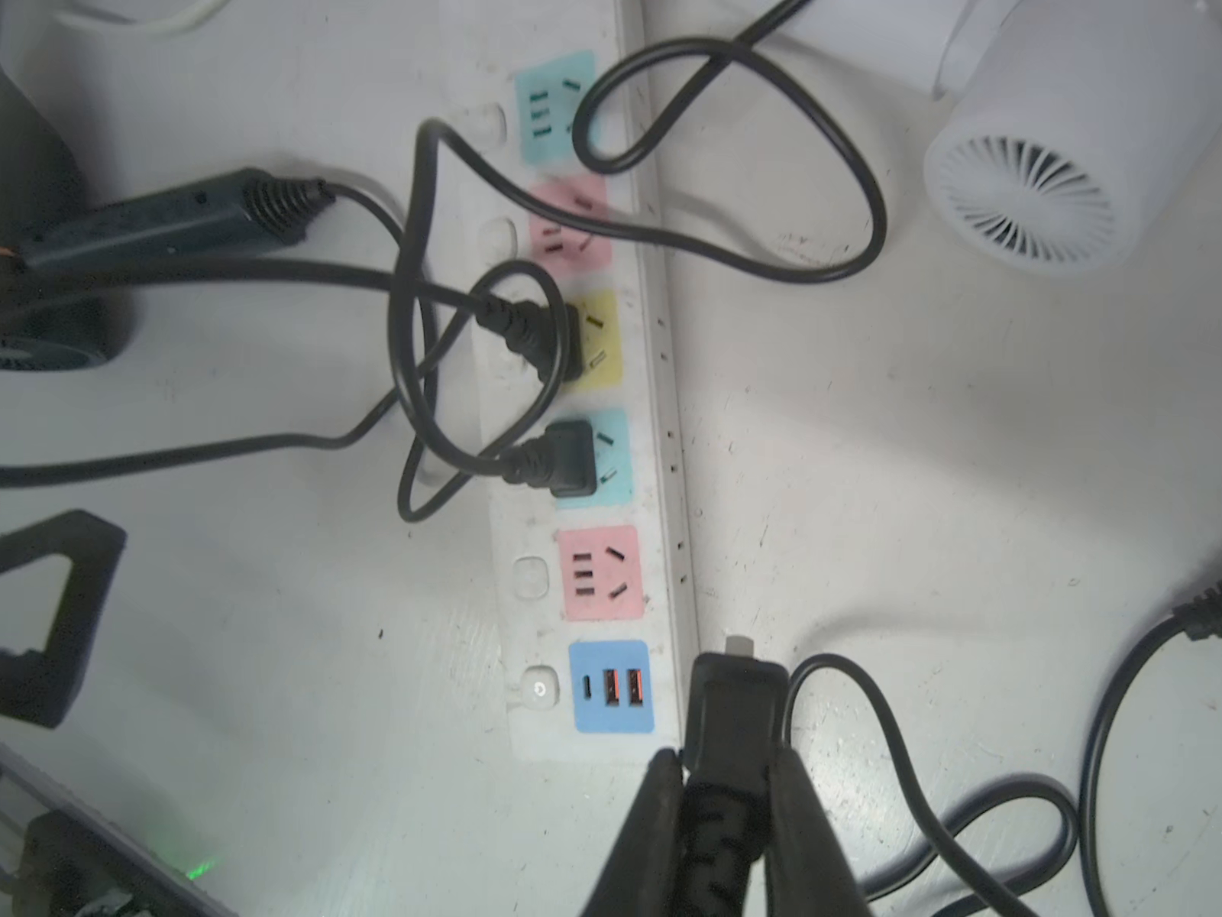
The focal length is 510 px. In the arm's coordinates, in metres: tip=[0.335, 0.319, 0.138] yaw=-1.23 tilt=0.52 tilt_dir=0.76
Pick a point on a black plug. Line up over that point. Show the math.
Black plug: pixel (736, 698)
Going straight down, the gripper lands at: (711, 770)
Error right in the image ≈ 0.004 m
Error up in the image ≈ 0.012 m
Image right, in the arm's axes = (cos(yaw), sin(yaw)) = (cos(-1.23), sin(-1.23)) = (0.334, -0.942)
Image up, in the arm's axes = (-sin(yaw), cos(yaw)) = (0.942, 0.334)
Move = error right × image right + error up × image up = 0.004 × (0.334, -0.942) + 0.012 × (0.942, 0.334) = (0.013, 0.000) m
Goal = tip + move = (0.335, 0.319) + (0.013, 0.000) = (0.348, 0.319) m
Length of the move = √(0.013² + 0.000²) = 0.013 m
Lined up before the move (within 0.02 m)? 0.013 < 0.02, so yes
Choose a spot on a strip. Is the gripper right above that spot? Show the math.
Strip: pixel (538, 516)
Going straight down, the gripper lands at: (711, 770)
Error right in the image ≈ -0.089 m
Error up in the image ≈ 0.035 m
Image right, in the arm's axes = (cos(yaw), sin(yaw)) = (cos(-1.23), sin(-1.23)) = (0.334, -0.942)
Image up, in the arm's axes = (-sin(yaw), cos(yaw)) = (0.942, 0.334)
Move = error right × image right + error up × image up = -0.089 × (0.334, -0.942) + 0.035 × (0.942, 0.334) = (0.003, 0.096) m
Goal = tip + move = (0.335, 0.319) + (0.003, 0.096) = (0.338, 0.415) m
Length of the move = √(0.003² + 0.096²) = 0.096 m
Lined up (within 0.02 m)? 0.096 ≥ 0.02, so no
